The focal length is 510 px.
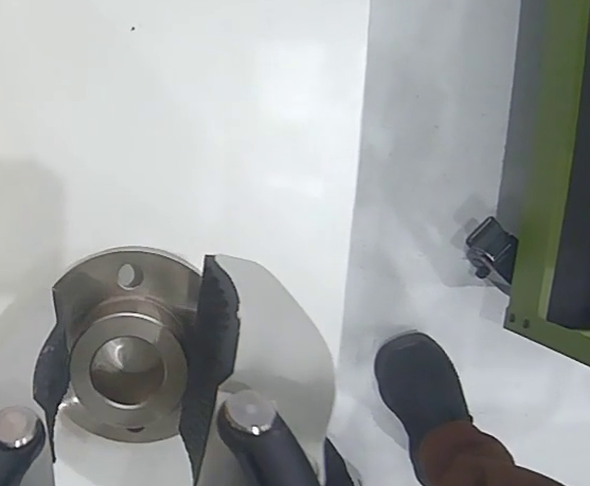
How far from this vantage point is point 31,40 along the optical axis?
0.12 m

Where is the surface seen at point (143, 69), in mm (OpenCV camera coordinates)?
(-38, -44, 128)

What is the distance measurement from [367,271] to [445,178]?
0.537ft

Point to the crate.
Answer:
(537, 78)

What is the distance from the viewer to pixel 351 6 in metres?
0.14

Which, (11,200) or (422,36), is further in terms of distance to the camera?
(422,36)

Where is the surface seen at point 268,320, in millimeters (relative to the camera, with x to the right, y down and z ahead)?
(-6, 16, 108)

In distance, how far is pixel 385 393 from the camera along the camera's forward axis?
2.635 ft

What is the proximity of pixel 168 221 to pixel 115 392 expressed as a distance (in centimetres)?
4.8

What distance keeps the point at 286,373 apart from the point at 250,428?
0.85 inches

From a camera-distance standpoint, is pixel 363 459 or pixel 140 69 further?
pixel 363 459

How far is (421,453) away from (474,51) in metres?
0.56

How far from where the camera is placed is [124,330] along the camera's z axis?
10.7 centimetres

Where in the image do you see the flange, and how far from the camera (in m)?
(121,373), 0.109 m

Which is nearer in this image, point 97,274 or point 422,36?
point 97,274

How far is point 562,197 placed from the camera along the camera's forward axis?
0.67 metres

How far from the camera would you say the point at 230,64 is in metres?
0.13

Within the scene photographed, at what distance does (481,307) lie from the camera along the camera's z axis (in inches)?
32.86

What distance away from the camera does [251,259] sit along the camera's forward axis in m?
0.14
